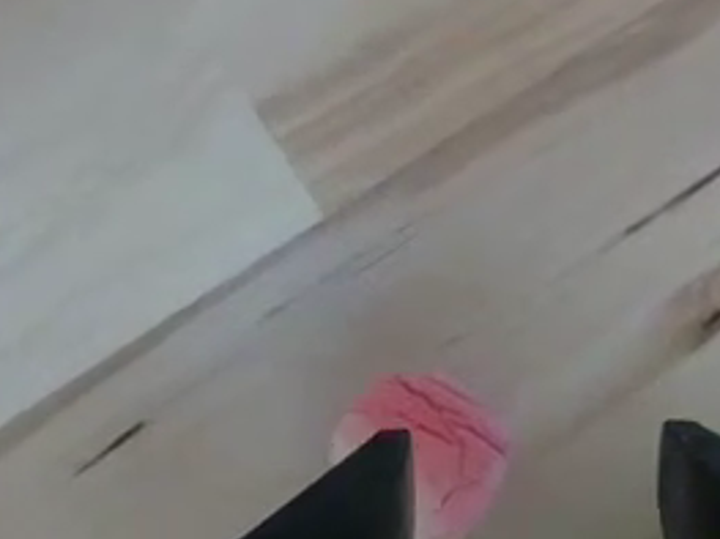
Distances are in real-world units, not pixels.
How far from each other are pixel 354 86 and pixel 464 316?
0.043 meters

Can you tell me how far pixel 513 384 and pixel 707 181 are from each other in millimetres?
48

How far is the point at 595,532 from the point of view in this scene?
5.71 inches

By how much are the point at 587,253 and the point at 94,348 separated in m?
0.084

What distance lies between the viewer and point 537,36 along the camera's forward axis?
0.494ft

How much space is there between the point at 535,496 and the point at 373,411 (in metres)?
0.031

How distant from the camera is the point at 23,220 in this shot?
6.01 inches

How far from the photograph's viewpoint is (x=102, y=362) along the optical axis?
15.1cm

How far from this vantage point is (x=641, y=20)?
0.150m

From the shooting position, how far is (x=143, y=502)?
149mm

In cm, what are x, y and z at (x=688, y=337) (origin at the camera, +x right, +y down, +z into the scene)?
(5.6, 1.2, 14.6)

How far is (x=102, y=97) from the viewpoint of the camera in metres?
0.153

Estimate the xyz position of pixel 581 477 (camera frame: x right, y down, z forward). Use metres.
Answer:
(0.038, 0.035, 0.146)

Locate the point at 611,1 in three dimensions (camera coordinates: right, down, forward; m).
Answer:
(0.043, -0.046, 0.150)

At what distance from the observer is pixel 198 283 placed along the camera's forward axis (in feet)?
0.494

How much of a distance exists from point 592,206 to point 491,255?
1.9cm

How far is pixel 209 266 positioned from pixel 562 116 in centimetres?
6.5

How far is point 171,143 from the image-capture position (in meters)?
0.152
